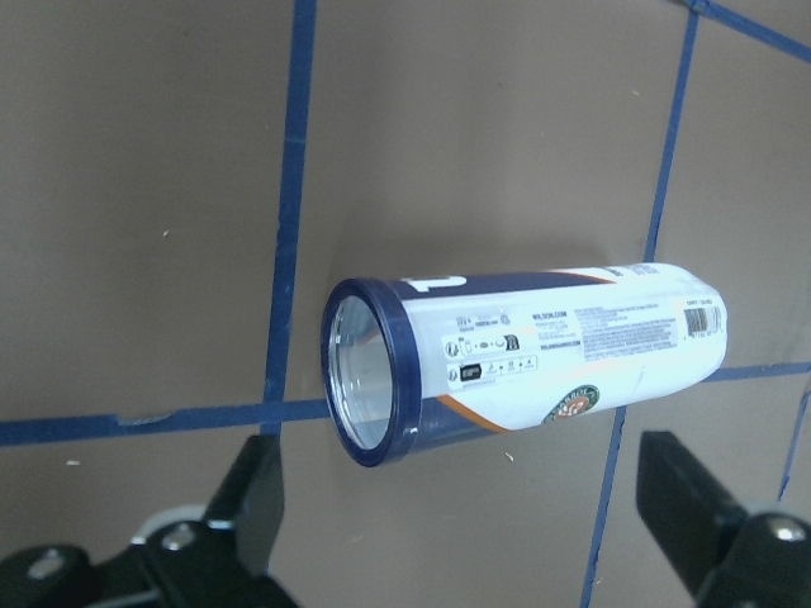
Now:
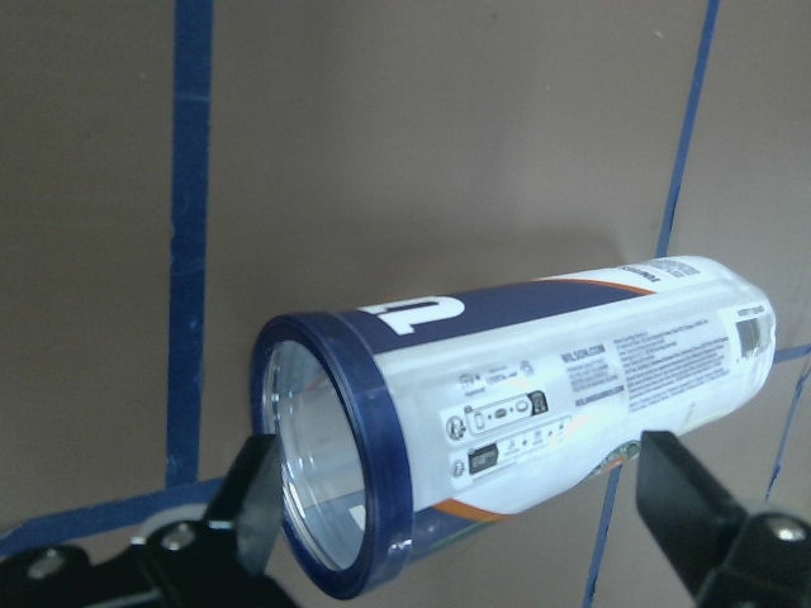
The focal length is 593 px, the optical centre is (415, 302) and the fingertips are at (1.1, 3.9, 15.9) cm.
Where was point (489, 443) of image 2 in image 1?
[474, 363]
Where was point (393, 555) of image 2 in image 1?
[406, 436]
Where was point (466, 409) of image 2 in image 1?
[460, 339]
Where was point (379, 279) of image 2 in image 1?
[415, 265]
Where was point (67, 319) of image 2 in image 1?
[211, 280]
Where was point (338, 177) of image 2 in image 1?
[386, 193]
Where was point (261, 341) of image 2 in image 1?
[331, 301]
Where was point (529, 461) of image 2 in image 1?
[504, 381]
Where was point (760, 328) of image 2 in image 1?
[707, 316]
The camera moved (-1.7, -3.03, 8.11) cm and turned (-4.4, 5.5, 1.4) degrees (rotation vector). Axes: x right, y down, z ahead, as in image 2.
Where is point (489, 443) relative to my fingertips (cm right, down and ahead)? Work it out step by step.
Match in image 1: (474, 363)
Lens distortion: small
Without the rotation = (474, 363) rotated by (4.4, -5.5, -1.4) degrees = (418, 316)
Shift in y = 316 − 443 = -127 px
Pixels from centre = 316 − 302 = 14 px
Depth = (focal length × move down − pixels from centre × move ahead) / shift = (593 × (-3.03) − 14 × 8.11) / (-127) = (-1796.79 − 113.54) / (-127) = -1910.33 / (-127) = 15.0 cm
Right of the camera = (x − centre x) × depth / focal length = (489 − 415) × 15.0 / 593 = 1.9 cm
Down from the camera = (y − centre y) × depth / focal length = (443 − 302) × 15.0 / 593 = 3.6 cm
Offset = (right, down, depth) − fingertips = (1.9, 3.6, 15.0) − (1.1, 3.9, 15.9) = (0.8, -0.3, -0.9) cm
Between the fingers? yes
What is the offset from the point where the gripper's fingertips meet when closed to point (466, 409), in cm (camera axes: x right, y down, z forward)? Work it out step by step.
Match in image 1: (460, 339)
Lens distortion: small
Without the rotation = (460, 339) rotated by (4.4, -5.5, -1.4) degrees = (403, 293)
Shift in y = 293 − 409 = -116 px
Pixels from centre = 293 − 302 = -9 px
Depth = (focal length × move down − pixels from centre × move ahead) / shift = (593 × (-3.03) − (-9) × 8.11) / (-116) = (-1796.79 − (-72.99)) / (-116) = -1723.8 / (-116) = 14.9 cm
Right of the camera = (x − centre x) × depth / focal length = (466 − 415) × 14.9 / 593 = 1.3 cm
Down from the camera = (y − centre y) × depth / focal length = (409 − 302) × 14.9 / 593 = 2.7 cm
Offset = (right, down, depth) − fingertips = (1.3, 2.7, 14.9) − (1.1, 3.9, 15.9) = (0.2, -1.2, -1.0) cm
Between the fingers? maybe
